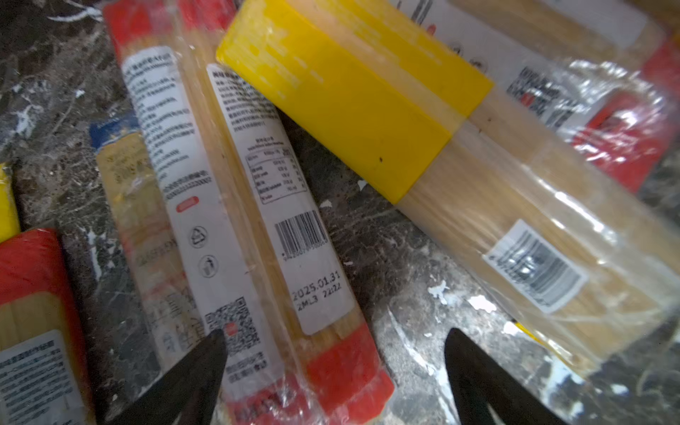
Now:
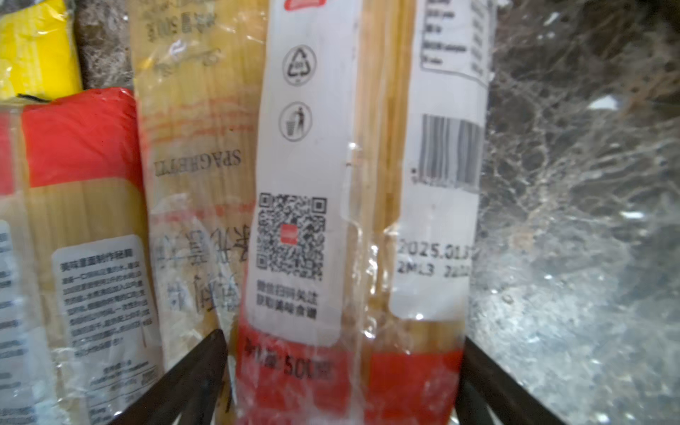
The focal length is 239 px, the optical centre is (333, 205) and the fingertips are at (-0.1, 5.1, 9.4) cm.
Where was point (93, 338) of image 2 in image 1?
[25, 412]
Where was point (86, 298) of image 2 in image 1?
[18, 384]
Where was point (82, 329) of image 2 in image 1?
[16, 408]
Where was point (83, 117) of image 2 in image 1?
[10, 257]
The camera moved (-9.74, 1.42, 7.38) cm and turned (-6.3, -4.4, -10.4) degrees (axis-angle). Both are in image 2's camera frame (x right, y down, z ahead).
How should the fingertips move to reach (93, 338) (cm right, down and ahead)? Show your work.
Same point in image 1: (25, 412)
Lens distortion: small
Corrected for the turn = (25, 412) rotated by (6.3, 4.4, 10.4) degrees = (63, 308)
Disparity in x = 63 − 93 = -30 px
Pixels from centre = 63 − 333 = -270 px
Depth = (focal length × move right − pixels from centre × move ahead) / disparity = (239 × (-9.74) − (-270) × 7.38) / (-30) = (-2327.86 − (-1992.6)) / (-30) = -335.26 / (-30) = 11.2 cm
Right of the camera ≈ -11.2 cm
Down from the camera ≈ 5.8 cm
From the fingertips = (right, down, depth) − fingertips = (-11.2, 5.8, 11.2) − (-0.1, 5.1, 9.4) = (-11.1, 0.7, 1.8) cm
Is that point where the fingertips would close? no
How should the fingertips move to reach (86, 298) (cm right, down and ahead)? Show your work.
Same point in image 1: (18, 384)
Lens distortion: small
Corrected for the turn = (18, 384) rotated by (6.3, 4.4, 10.4) degrees = (59, 284)
Disparity in x = 59 − 86 = -27 px
Pixels from centre = 59 − 333 = -274 px
Depth = (focal length × move right − pixels from centre × move ahead) / disparity = (239 × (-9.74) − (-274) × 7.38) / (-27) = (-2327.86 − (-2022.12)) / (-27) = -305.74 / (-27) = 11.3 cm
Right of the camera ≈ -11.7 cm
Down from the camera ≈ 4.1 cm
From the fingertips = (right, down, depth) − fingertips = (-11.7, 4.1, 11.3) − (-0.1, 5.1, 9.4) = (-11.6, -1.0, 1.9) cm
Is that point where the fingertips would close? no
